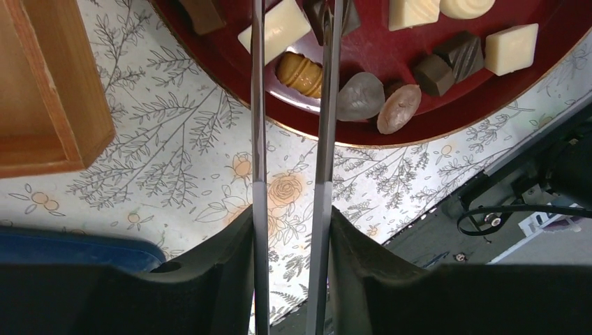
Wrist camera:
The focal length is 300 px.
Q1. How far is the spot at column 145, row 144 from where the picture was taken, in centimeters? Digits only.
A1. 19.7

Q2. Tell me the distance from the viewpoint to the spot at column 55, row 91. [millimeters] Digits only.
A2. 131

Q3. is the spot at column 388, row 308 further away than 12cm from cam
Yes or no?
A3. No

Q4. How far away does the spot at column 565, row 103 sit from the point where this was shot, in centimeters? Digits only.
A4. 25.3

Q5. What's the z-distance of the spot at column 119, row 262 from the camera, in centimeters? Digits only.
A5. 23.1

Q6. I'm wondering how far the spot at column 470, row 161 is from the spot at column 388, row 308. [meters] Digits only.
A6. 0.253

